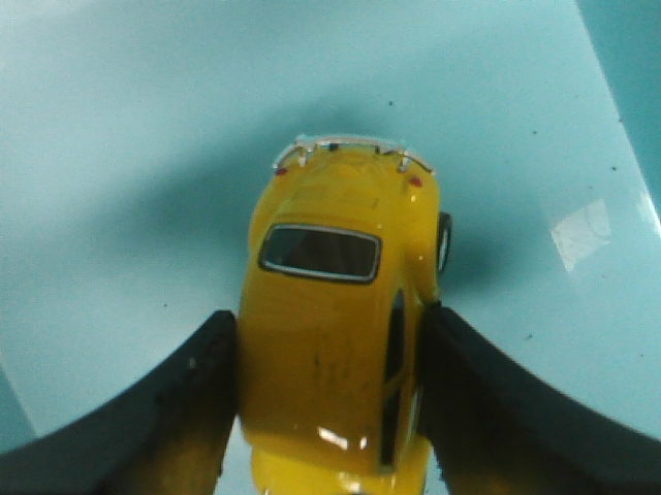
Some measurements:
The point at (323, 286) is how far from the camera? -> 10.0 cm.
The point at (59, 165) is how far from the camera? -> 16.0 cm.
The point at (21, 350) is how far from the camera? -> 16.4 cm.
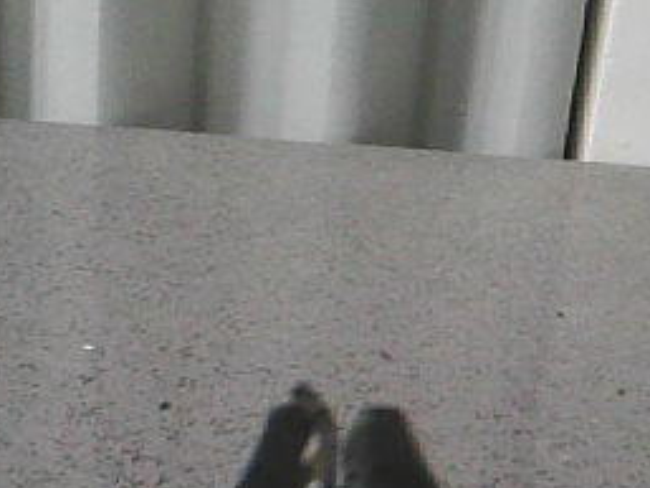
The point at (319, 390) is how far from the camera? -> 45.7 cm.
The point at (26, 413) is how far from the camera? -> 42.8 cm.
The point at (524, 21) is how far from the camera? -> 69.0 cm.
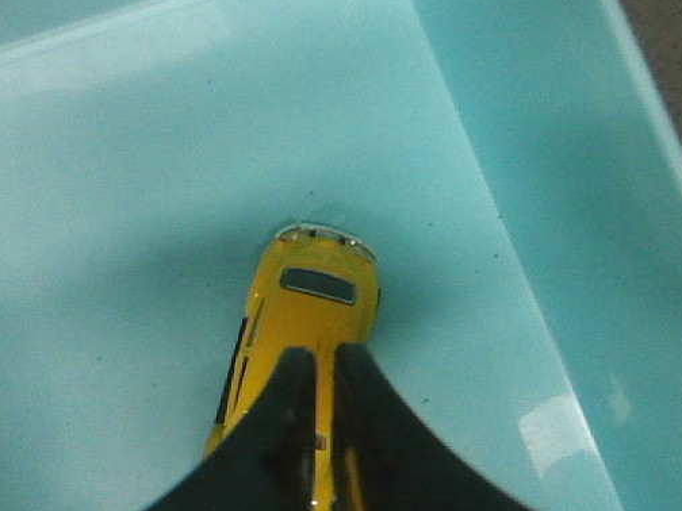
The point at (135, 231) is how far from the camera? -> 24.7 cm.
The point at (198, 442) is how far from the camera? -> 24.1 cm.
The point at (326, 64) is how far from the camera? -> 26.2 cm.
